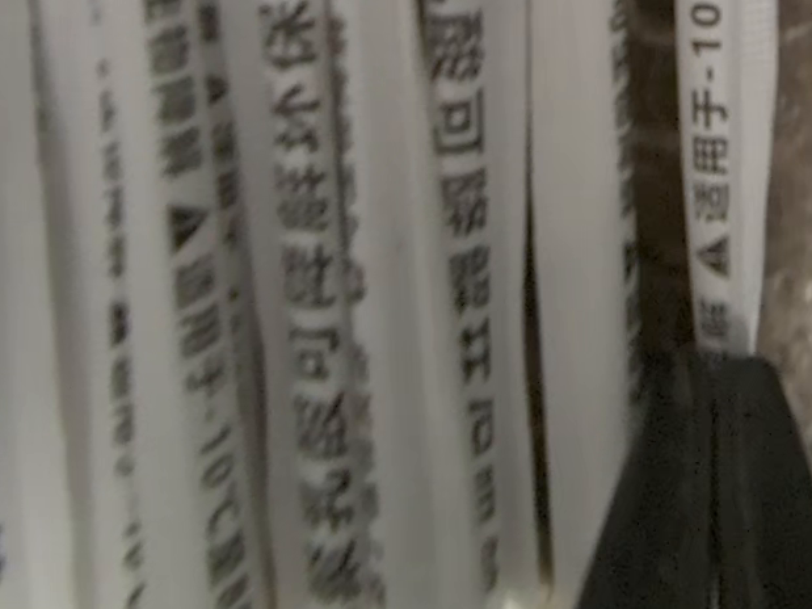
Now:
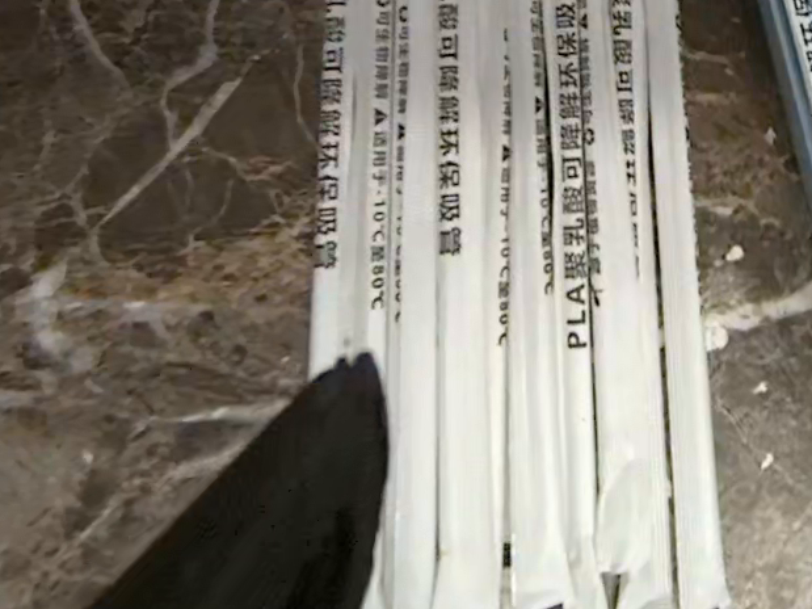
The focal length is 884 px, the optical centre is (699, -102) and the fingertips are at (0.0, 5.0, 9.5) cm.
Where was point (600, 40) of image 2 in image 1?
[381, 20]
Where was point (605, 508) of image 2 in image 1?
out of view
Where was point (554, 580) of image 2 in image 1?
out of view
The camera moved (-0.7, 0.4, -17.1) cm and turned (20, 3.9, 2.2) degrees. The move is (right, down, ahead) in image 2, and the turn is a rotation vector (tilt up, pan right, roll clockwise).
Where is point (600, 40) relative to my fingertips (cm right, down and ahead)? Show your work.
Match in image 1: (381, 20)
Lens distortion: small
Without the rotation = (381, 20) rotated by (-20, -3.9, -2.2) degrees = (278, 391)
Shift in y = 391 - 40 = 351 px
Pixels from centre = 391 - (-102) = 493 px
Depth = (focal length × move down - pixels from centre × move ahead) / shift = (884 × 0.4 - 493 × (-17.1)) / 351 = (353.6 - (-8430.3)) / 351 = 8783.9 / 351 = 25.0 cm
Right of the camera ≈ -2.8 cm
Down from the camera ≈ 3.8 cm
From the fingertips = (right, down, depth) - fingertips = (-2.8, 3.8, 25.0) - (0.0, 5.0, 9.5) = (-2.8, -1.2, 15.5) cm
Between the fingers? no
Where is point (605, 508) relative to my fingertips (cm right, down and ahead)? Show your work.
Match in image 1: out of view, so can't triangulate
Depth ≈ 21.8 cm
Right of the camera ≈ -2.3 cm
Down from the camera ≈ 14.1 cm
From the fingertips = (right, down, depth) - fingertips = (-2.3, 14.1, 21.8) - (0.0, 5.0, 9.5) = (-2.3, 9.1, 12.3) cm
Between the fingers? no
